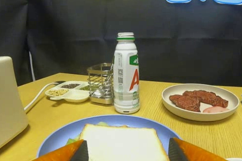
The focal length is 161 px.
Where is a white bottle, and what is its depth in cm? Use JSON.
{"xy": [126, 74], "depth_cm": 33.9}
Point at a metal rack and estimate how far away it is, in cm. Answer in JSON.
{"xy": [100, 83], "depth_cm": 42.0}
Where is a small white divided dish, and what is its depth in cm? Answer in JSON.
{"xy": [67, 92], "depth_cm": 47.1}
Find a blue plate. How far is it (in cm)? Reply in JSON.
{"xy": [54, 143], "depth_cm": 21.0}
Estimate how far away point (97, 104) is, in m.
0.416
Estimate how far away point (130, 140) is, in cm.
18.1
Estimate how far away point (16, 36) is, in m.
0.819
